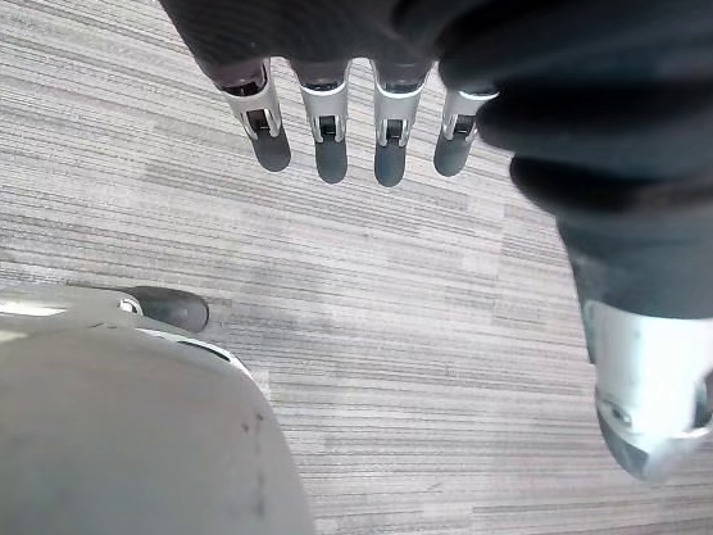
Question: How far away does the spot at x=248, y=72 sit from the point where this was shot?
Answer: 10.0 cm

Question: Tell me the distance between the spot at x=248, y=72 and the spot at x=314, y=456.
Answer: 62.2 cm

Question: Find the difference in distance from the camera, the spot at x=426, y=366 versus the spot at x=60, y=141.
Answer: 15.4 cm

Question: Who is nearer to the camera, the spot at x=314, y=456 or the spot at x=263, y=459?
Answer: the spot at x=263, y=459

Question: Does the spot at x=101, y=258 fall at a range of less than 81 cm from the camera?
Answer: yes

